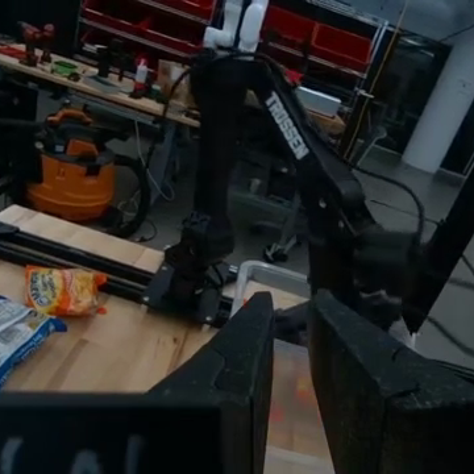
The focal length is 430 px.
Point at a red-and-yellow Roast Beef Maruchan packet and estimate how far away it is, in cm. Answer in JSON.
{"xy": [62, 290], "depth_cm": 62.8}
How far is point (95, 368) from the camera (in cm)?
57.0
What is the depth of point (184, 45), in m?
3.461
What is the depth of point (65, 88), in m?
2.825
